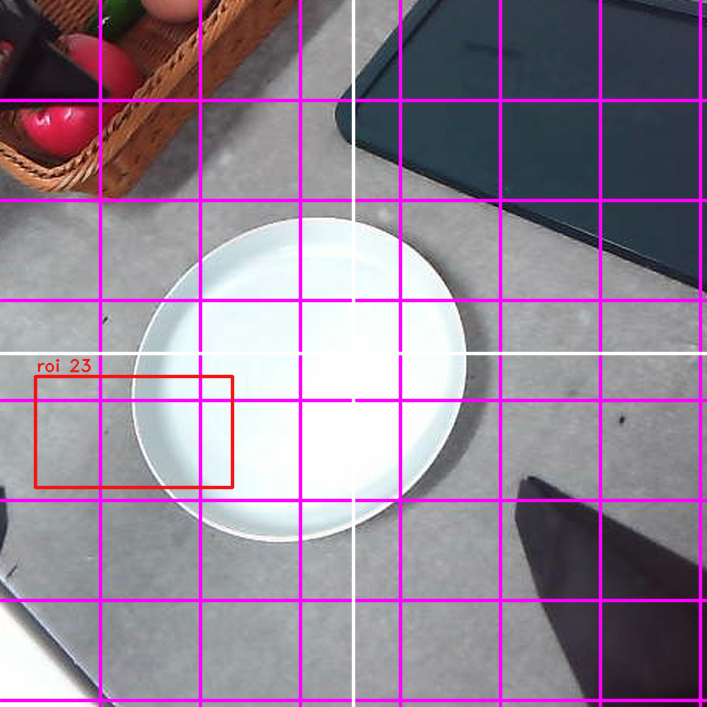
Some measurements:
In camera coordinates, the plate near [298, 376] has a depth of 38.4 cm.
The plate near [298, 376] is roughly 18.4 cm across.
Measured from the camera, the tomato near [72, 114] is 45.2 cm away.
